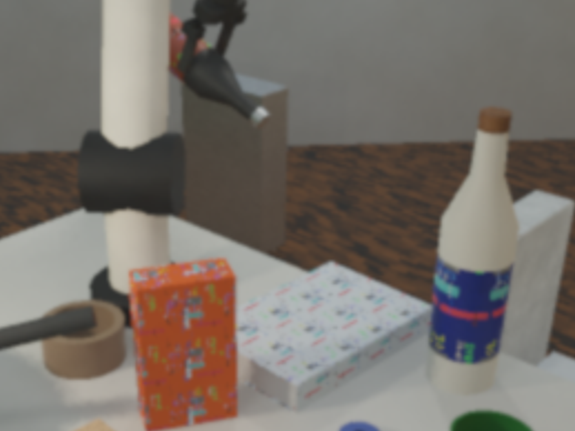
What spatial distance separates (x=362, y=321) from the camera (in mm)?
1035

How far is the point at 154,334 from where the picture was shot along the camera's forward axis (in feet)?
2.778

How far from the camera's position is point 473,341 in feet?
3.081

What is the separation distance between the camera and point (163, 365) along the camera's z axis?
0.864 m

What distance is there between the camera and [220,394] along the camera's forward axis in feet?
2.953
